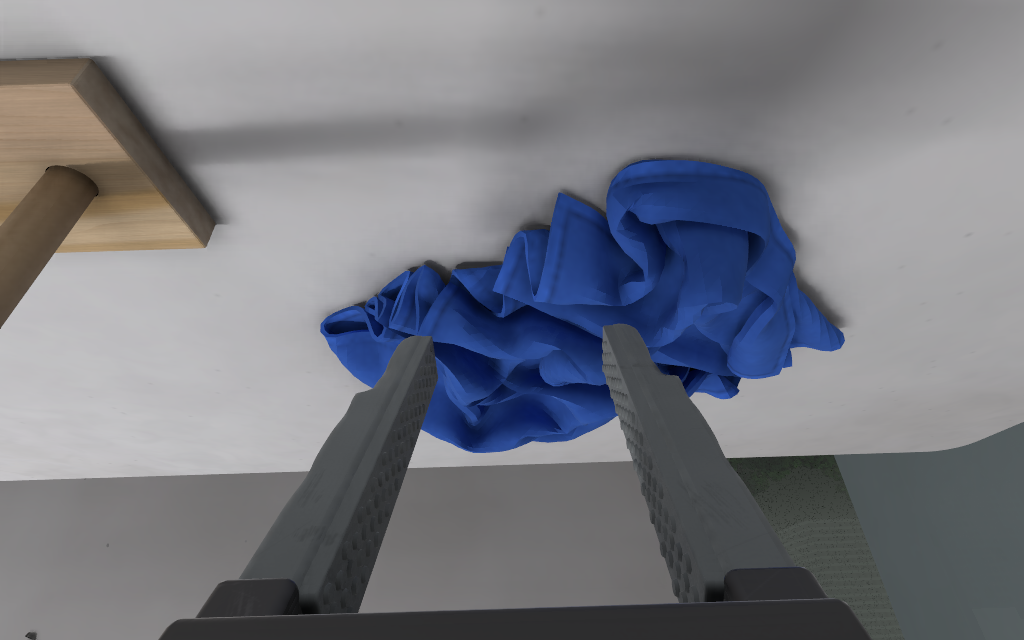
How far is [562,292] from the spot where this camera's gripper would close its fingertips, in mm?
40

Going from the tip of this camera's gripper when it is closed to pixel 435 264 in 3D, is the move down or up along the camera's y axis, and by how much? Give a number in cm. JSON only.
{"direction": "up", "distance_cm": 3.7}

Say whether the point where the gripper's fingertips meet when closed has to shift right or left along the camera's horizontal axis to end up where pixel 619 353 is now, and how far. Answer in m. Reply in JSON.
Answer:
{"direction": "right", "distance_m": 0.029}

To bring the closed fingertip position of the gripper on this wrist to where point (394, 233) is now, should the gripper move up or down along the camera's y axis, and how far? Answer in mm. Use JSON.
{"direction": "up", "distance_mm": 48}

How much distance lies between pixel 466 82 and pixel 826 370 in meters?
0.312

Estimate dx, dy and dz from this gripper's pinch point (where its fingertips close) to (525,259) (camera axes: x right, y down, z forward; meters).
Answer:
(0.004, -0.037, 0.044)

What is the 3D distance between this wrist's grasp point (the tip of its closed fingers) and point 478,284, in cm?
6.3

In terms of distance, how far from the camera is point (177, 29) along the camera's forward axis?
13.7cm

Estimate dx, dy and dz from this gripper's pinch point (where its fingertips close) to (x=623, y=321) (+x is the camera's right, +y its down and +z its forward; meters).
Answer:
(0.046, -0.011, 0.041)

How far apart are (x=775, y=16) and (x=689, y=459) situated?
0.419ft

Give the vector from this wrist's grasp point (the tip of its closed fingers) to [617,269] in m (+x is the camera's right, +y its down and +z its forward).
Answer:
(0.042, -0.033, 0.038)

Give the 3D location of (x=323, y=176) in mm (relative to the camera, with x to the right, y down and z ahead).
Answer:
(-71, -54, 182)

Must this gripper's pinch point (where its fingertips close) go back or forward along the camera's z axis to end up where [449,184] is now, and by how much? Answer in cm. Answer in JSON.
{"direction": "forward", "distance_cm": 1.9}

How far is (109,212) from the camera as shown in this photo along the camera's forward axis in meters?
0.176

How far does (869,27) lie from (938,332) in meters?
0.234

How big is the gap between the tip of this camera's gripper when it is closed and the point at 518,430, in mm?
162

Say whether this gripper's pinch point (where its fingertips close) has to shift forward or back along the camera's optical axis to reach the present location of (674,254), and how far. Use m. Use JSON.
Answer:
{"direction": "forward", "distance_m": 0.032}

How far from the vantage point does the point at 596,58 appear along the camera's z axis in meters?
0.147

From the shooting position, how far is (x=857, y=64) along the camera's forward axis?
0.151 m

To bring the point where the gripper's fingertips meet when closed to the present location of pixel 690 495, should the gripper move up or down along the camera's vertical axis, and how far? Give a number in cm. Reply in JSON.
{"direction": "down", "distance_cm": 2.0}
